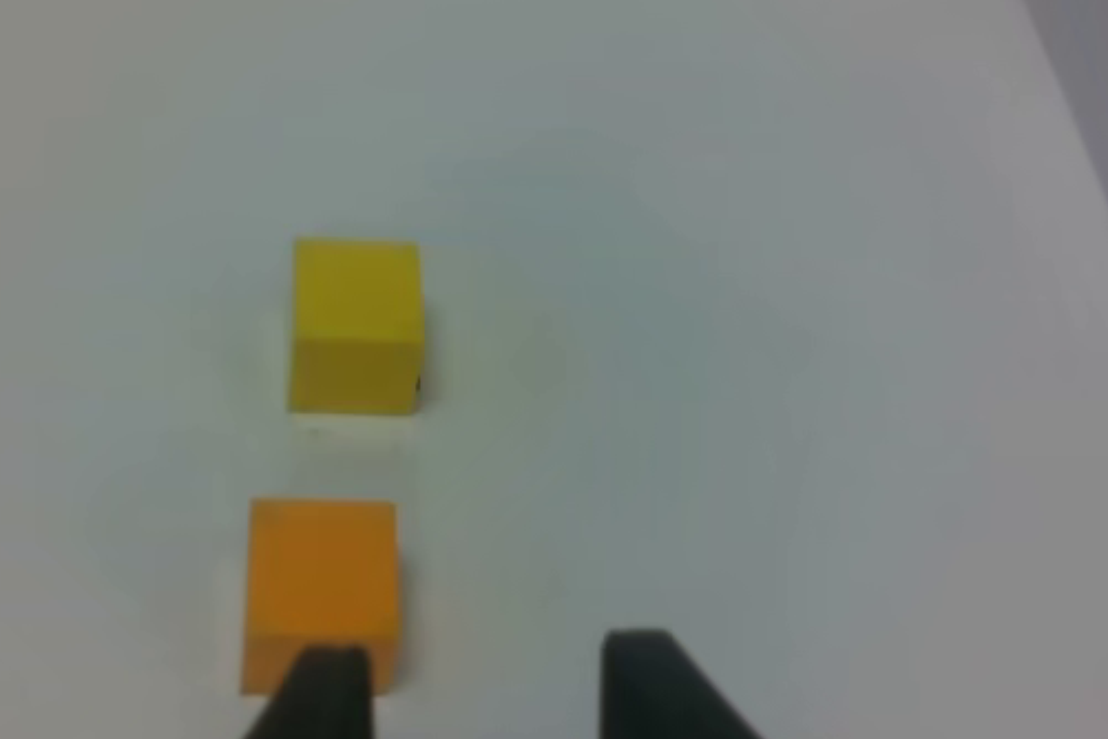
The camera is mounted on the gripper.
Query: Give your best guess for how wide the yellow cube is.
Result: Roughly 3.9 centimeters.
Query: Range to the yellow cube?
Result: Roughly 40.5 centimeters.
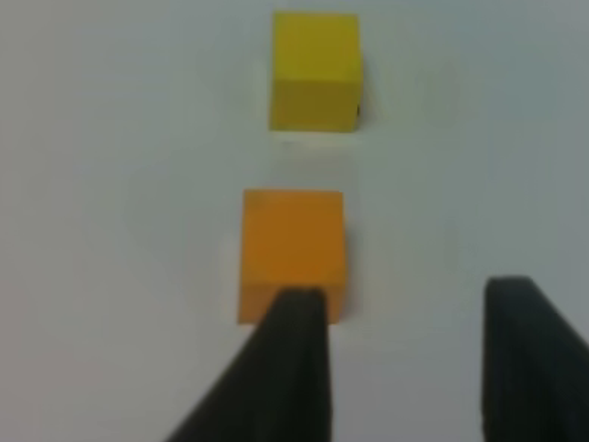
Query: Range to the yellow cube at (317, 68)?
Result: Roughly 40.6 centimeters.
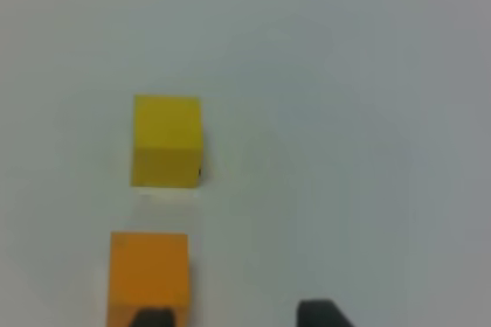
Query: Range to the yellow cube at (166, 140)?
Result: Roughly 40.4 centimeters.
